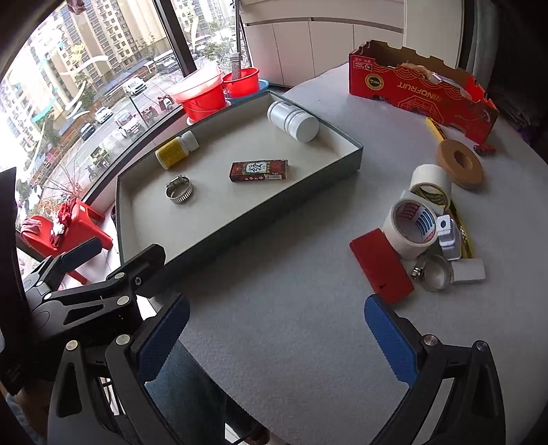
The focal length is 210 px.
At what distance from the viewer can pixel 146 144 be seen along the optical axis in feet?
3.866

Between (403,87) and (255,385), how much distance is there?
1.510 feet

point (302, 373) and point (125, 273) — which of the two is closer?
point (125, 273)

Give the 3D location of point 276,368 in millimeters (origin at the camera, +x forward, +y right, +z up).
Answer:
(149, 0, -110)

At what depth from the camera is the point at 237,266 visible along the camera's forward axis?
19.8 cm

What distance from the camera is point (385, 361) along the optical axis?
135mm

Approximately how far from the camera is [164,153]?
0.840ft

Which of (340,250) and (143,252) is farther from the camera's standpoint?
(340,250)

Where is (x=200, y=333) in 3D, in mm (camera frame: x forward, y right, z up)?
(171, -70, -92)

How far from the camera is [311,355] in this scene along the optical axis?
0.492 ft

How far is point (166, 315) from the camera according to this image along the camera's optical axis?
0.083 metres

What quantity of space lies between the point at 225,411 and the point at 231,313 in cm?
22.5

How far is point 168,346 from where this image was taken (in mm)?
78

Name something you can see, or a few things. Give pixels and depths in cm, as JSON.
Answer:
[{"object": "table", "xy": [291, 291], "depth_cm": 17.9}, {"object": "red card", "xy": [382, 265], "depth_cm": 16.5}]

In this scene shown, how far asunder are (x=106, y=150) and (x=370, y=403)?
1735mm

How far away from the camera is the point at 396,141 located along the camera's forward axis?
0.248 metres

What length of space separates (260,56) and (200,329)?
1.771 metres

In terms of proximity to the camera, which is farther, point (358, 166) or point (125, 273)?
point (358, 166)
